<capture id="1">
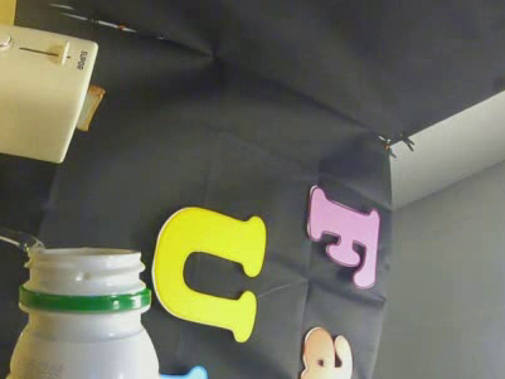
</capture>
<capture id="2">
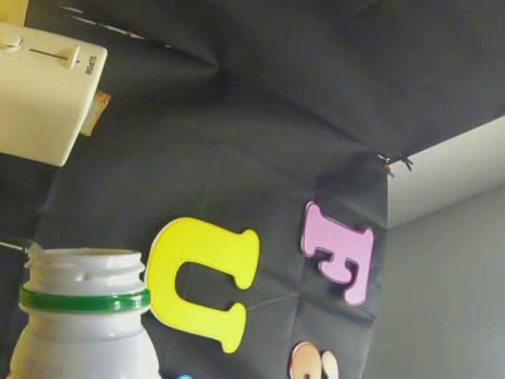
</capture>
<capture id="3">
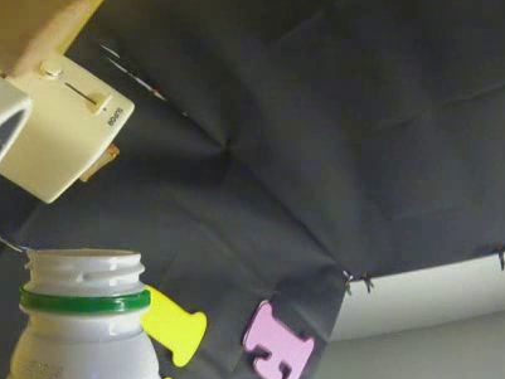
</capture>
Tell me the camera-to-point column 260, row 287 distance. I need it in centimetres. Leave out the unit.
114.9
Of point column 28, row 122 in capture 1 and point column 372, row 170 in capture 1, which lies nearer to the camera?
point column 28, row 122 in capture 1
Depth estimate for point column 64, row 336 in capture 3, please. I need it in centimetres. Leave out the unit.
9.1
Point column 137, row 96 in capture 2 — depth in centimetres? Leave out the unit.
96.0
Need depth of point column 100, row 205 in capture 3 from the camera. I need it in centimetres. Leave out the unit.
88.3
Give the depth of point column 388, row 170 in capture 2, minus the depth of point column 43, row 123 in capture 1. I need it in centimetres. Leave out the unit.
97.0
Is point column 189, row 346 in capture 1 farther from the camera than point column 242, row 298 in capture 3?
No
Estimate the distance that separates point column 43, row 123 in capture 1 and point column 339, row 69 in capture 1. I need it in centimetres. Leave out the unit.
88.7
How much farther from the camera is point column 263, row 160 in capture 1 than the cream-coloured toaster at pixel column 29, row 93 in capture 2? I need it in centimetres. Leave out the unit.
66.8
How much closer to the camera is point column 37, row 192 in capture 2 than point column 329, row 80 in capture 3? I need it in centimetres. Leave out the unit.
20.4
